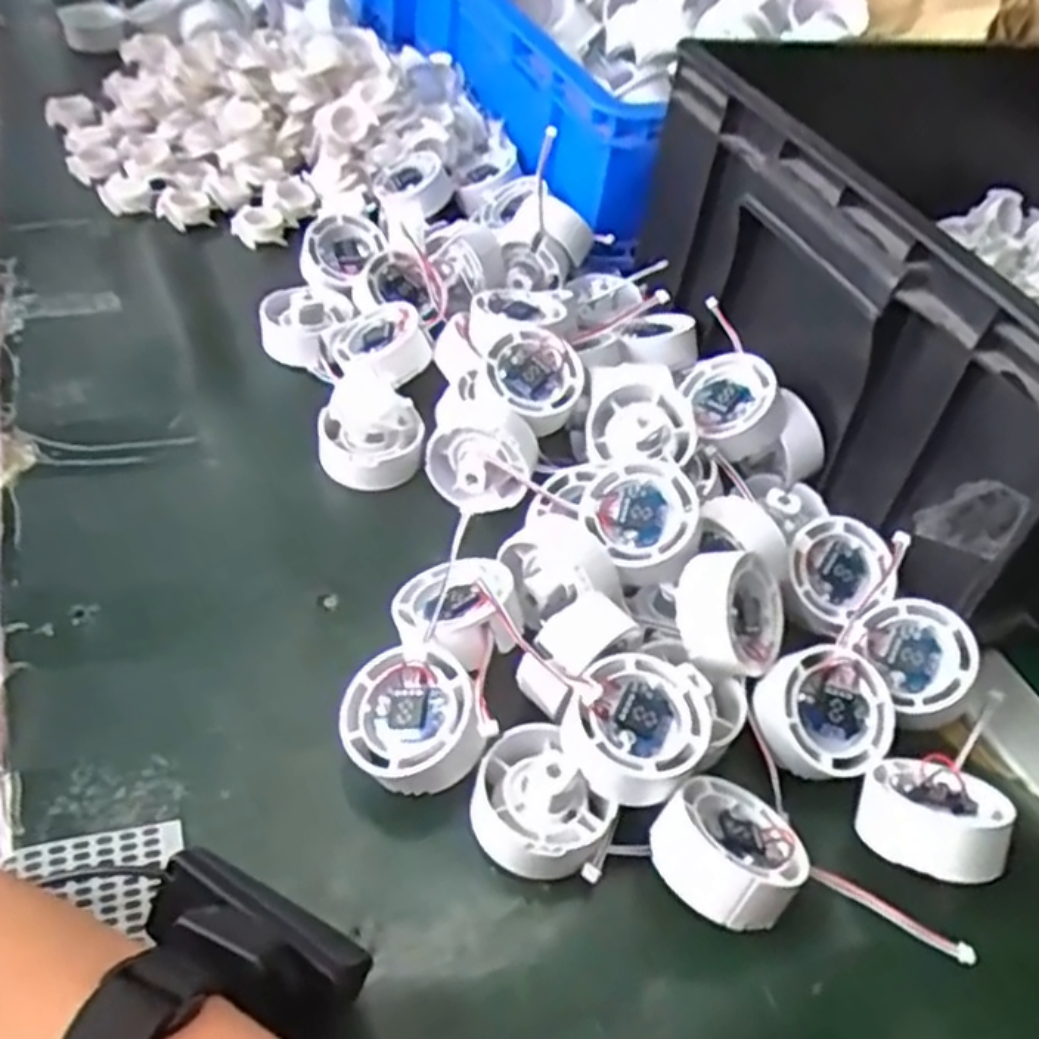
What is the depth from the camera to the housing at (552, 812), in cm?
36.5
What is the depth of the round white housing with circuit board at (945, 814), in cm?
37.5
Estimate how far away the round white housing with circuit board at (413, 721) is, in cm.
37.5
